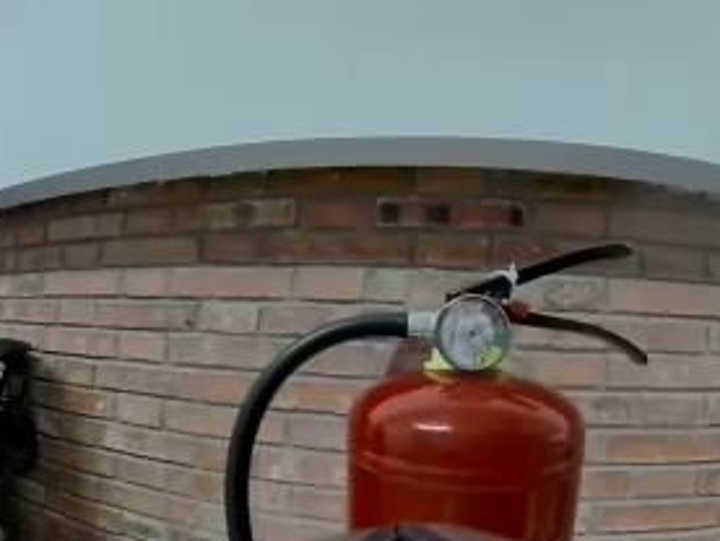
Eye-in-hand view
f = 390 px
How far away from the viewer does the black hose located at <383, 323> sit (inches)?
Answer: From where the picture was taken, the black hose located at <383, 323> is about 8.4 inches away.
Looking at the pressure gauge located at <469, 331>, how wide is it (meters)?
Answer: To fit around the pressure gauge located at <469, 331>, the fingers should spread 0.035 meters.
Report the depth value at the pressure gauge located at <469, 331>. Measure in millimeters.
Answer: The pressure gauge located at <469, 331> has a depth from the camera of 187 millimeters.
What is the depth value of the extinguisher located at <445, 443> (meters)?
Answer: In camera coordinates, the extinguisher located at <445, 443> has a depth of 0.164 meters.
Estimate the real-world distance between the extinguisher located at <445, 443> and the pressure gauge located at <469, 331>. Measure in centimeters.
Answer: As the crow flies, the extinguisher located at <445, 443> to the pressure gauge located at <469, 331> is 5.5 centimeters.
